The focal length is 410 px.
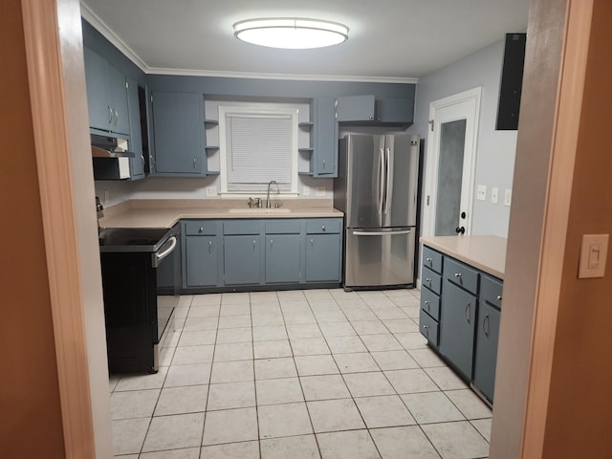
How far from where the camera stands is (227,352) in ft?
10.1

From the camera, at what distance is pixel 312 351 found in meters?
3.11

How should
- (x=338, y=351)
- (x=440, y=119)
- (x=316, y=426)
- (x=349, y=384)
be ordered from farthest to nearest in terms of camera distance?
(x=440, y=119) → (x=338, y=351) → (x=349, y=384) → (x=316, y=426)

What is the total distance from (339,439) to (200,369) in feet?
3.82

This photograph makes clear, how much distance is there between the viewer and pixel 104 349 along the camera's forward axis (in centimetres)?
109

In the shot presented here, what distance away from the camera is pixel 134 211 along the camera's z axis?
4.44 meters

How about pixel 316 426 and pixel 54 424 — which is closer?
pixel 54 424

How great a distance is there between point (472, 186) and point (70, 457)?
3373 mm

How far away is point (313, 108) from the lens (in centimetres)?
466

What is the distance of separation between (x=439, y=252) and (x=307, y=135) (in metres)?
2.60

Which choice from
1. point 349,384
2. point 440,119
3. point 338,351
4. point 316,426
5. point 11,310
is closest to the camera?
point 11,310

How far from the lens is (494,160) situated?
10.6ft

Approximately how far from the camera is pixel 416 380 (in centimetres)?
271

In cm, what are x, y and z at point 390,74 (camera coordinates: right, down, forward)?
(93, -170, 444)

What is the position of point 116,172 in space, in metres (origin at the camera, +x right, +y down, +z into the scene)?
(-1.29, -0.39, 2.75)

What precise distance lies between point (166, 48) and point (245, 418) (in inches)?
119

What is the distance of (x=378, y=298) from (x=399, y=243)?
675mm

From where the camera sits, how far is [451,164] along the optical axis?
13.0 ft

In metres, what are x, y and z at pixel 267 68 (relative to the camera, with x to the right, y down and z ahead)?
(-0.40, -1.68, 4.22)

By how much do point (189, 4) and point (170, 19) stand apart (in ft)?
1.17

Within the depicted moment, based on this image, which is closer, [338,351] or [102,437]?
[102,437]

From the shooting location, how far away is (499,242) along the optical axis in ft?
9.68

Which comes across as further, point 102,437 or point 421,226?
point 421,226
